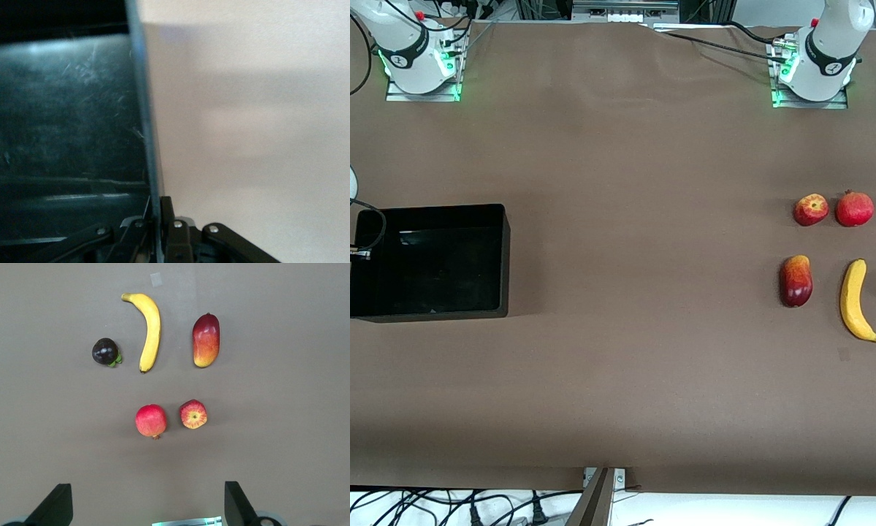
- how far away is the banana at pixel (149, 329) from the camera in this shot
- 595 millimeters
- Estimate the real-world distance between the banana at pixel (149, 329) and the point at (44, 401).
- 333 millimeters
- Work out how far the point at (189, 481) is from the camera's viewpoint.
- 707 millimeters
